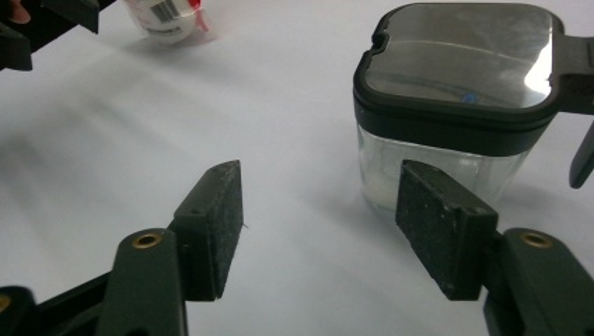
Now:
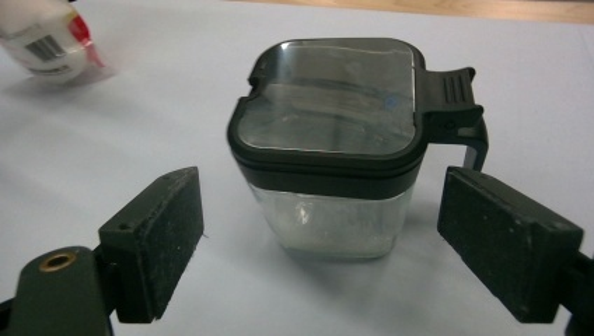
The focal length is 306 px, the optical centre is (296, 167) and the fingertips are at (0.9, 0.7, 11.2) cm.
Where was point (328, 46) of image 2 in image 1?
[456, 10]
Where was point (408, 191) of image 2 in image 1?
[523, 155]
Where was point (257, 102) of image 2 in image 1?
[382, 56]
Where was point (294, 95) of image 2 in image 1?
[420, 52]
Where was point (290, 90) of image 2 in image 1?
[416, 47]
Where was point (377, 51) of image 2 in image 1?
[510, 15]
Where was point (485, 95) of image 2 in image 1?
out of view
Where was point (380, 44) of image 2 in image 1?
[514, 9]
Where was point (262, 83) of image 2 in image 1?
[387, 39]
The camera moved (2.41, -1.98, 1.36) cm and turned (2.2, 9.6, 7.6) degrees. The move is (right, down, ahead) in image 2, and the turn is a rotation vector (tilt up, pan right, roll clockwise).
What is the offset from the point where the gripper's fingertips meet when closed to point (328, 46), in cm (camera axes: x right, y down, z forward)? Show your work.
Same point in image 1: (456, 10)
Lens distortion: small
With the camera's turn undone = (456, 10) rotated by (-2.2, -9.6, -7.6) degrees = (374, 19)
Parallax in x = 374 - 328 = 46 px
Pixels from centre = 374 - 296 = 78 px
Depth = (focal length * move right - pixels from centre * move ahead) / parallax = (306 * 2.41 - 78 * 1.36) / 46 = (737.46 - 106.08) / 46 = 631.38 / 46 = 13.7 cm
Right of the camera = (x - centre x) * depth / focal length = (328 - 296) * 13.7 / 306 = 1.4 cm
Down from the camera = (y - centre y) * depth / focal length = (46 - 167) * 13.7 / 306 = -5.4 cm
From the fingertips = (right, down, depth) - fingertips = (1.4, -5.4, 13.7) - (0.9, 0.7, 11.2) = (0.5, -6.1, 2.5) cm
Between the fingers? no
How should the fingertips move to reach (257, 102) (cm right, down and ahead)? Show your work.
Same point in image 1: (382, 56)
Lens distortion: small
With the camera's turn undone = (382, 56) rotated by (-2.2, -9.6, -7.6) degrees = (314, 65)
Parallax in x = 314 - 257 = 57 px
Pixels from centre = 314 - 296 = 18 px
Depth = (focal length * move right - pixels from centre * move ahead) / parallax = (306 * 2.41 - 18 * 1.36) / 57 = (737.46 - 24.48) / 57 = 712.98 / 57 = 12.5 cm
Right of the camera = (x - centre x) * depth / focal length = (257 - 296) * 12.5 / 306 = -1.6 cm
Down from the camera = (y - centre y) * depth / focal length = (102 - 167) * 12.5 / 306 = -2.7 cm
From the fingertips = (right, down, depth) - fingertips = (-1.6, -2.7, 12.5) - (0.9, 0.7, 11.2) = (-2.5, -3.4, 1.3) cm
Between the fingers? no
